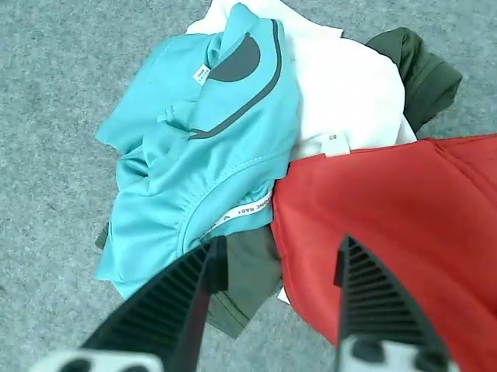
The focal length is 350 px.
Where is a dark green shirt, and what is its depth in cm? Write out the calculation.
Position in the image: (419, 66)
Opposite edges: (397, 29), (441, 111)
Apparent span = sqrt((441 - 397)**2 + (111 - 29)**2) = 93 px
Real span ~ 7.5 cm
Distance = focal length * real span / apparent span = 350 * 7.5 / 93 = 28.2 cm
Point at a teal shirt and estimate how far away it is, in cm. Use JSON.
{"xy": [202, 139], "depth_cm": 21.2}
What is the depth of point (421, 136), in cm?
29.0
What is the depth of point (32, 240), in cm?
30.2
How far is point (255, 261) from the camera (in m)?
0.281
